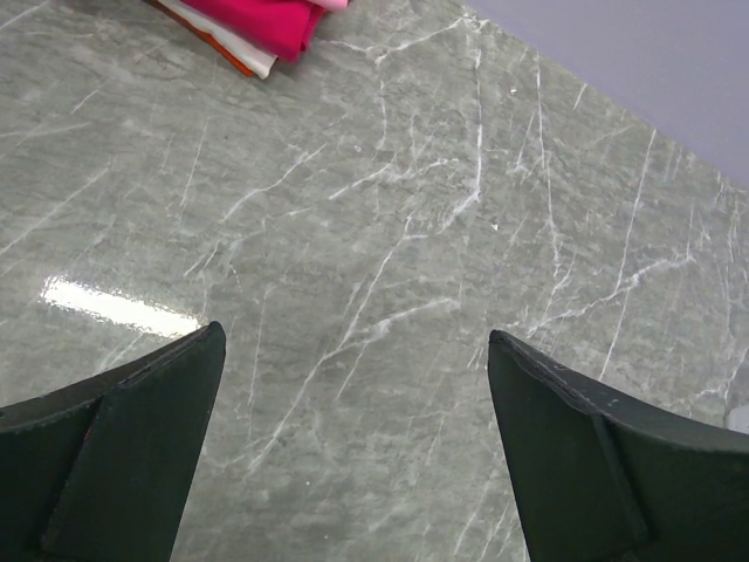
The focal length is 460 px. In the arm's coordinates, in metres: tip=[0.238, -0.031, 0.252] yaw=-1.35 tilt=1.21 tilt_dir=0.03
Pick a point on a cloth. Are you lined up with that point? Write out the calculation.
Cloth: pixel (279, 26)
Spot straight below the gripper: (230, 383)
Error right in the image ≈ -0.001 m
Error up in the image ≈ 0.284 m
Image right, in the arm's axes = (cos(yaw), sin(yaw)) = (cos(-1.35), sin(-1.35)) = (0.219, -0.976)
Image up, in the arm's axes = (-sin(yaw), cos(yaw)) = (0.976, 0.219)
Move = error right × image right + error up × image up = -0.001 × (0.219, -0.976) + 0.284 × (0.976, 0.219) = (0.277, 0.063) m
Target = tip + move = (0.238, -0.031) + (0.277, 0.063) = (0.515, 0.032) m
Distance to move = √(0.277² + 0.063²) = 0.284 m
Lined up (within 0.02 m)? 0.284 ≥ 0.02, so no
